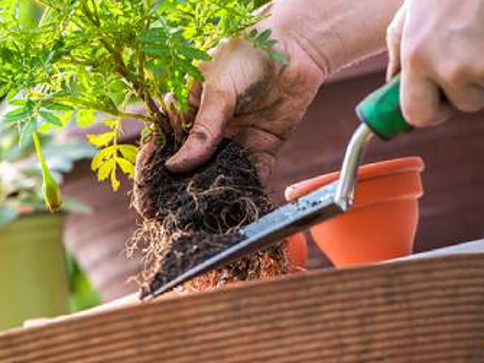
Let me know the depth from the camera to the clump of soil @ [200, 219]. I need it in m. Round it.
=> 1.29
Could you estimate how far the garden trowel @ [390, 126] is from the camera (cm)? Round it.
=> 117
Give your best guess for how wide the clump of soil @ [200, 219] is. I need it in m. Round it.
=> 0.09
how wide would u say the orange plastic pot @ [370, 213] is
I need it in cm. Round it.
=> 8
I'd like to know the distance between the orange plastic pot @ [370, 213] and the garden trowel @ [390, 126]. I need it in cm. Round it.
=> 20
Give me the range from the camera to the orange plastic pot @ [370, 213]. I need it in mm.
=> 1360
